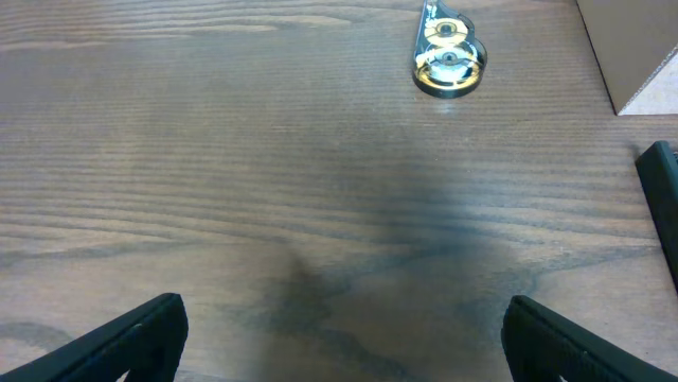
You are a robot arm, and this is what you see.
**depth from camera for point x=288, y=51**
262 mm

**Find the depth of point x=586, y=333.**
72 mm

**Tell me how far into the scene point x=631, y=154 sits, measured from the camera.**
187 mm

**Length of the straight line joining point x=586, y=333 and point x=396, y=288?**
105 mm

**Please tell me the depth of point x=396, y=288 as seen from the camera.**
172 mm

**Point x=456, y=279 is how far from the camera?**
170 mm

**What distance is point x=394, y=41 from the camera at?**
252 mm

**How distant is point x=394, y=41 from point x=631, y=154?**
164 mm

